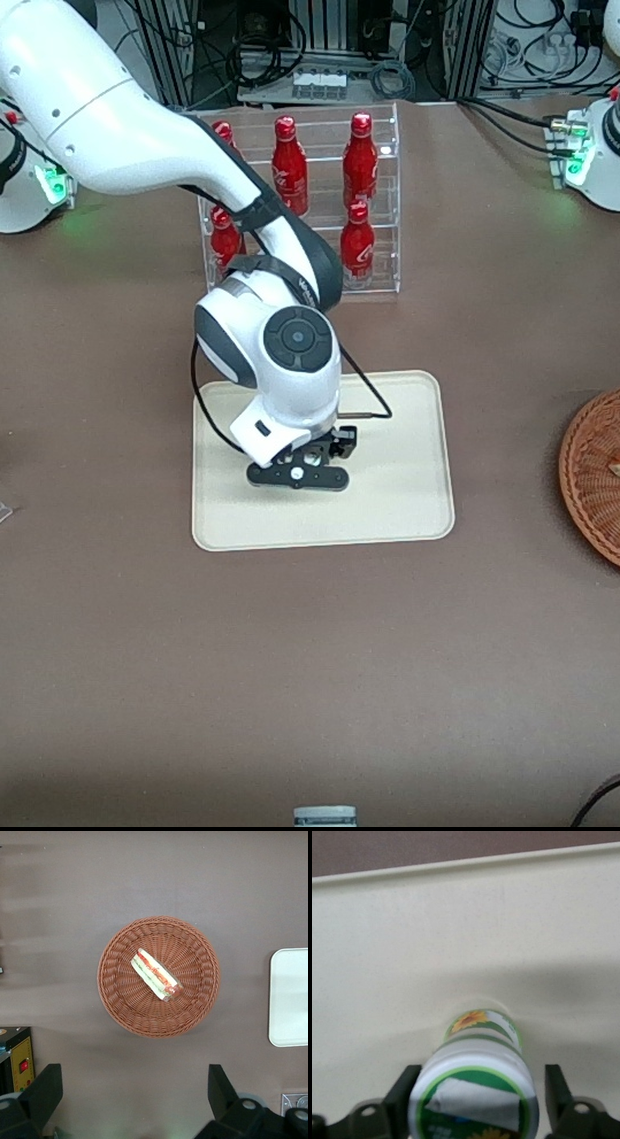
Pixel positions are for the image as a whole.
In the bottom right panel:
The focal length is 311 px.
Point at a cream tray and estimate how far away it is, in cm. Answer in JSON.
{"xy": [604, 935], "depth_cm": 20.2}
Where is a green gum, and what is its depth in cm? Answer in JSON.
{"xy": [474, 1104], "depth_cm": 12.4}
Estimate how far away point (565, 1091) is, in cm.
11.8
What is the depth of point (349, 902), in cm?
19.6
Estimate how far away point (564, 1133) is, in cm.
8.8
